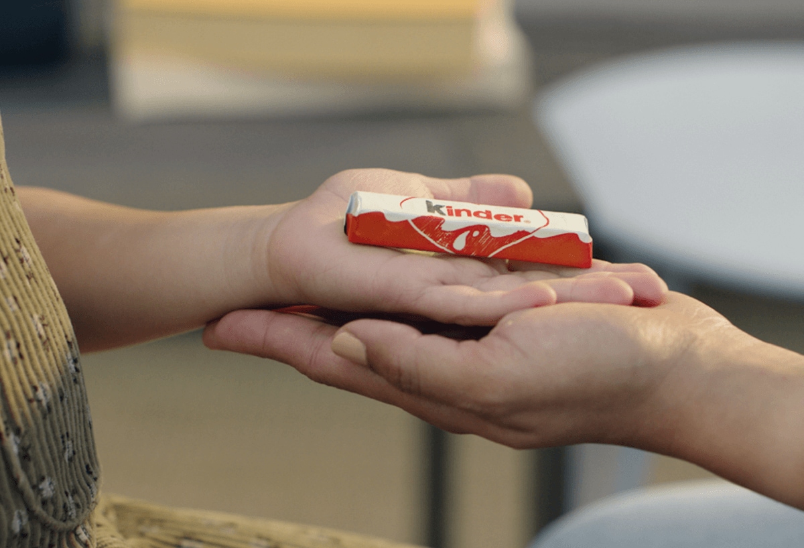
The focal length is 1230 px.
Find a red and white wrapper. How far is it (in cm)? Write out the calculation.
Pixel: (467, 228)
Edge pixels: (347, 216), (591, 242)
Size in the image = √((591 − 347)² + (242 − 216)²) = 245 px
Actual size ≈ 8.5 cm
Distance from the camera = focal length × actual size / size in the image = 1230 × 8.5 / 245 = 42.7 cm
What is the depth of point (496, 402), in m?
0.378
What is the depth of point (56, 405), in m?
0.363
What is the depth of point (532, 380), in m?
0.376
